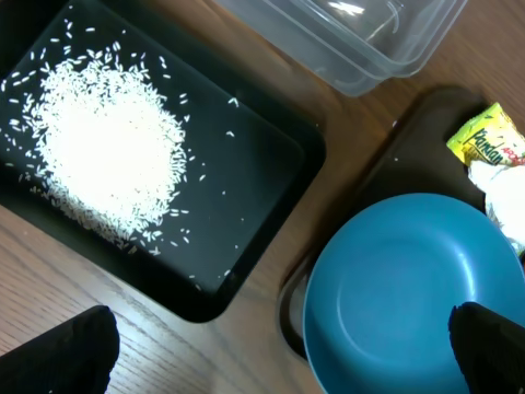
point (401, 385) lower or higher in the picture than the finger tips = lower
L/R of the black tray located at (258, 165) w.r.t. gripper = left
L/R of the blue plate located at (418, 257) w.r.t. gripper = right
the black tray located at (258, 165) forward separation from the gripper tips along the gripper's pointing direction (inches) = 9.2
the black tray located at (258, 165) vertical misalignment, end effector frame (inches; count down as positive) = 1.8
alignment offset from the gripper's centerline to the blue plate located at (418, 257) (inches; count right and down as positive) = [5.2, 5.1]
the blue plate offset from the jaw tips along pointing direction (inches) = 8.3
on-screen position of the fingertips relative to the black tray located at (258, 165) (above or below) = below
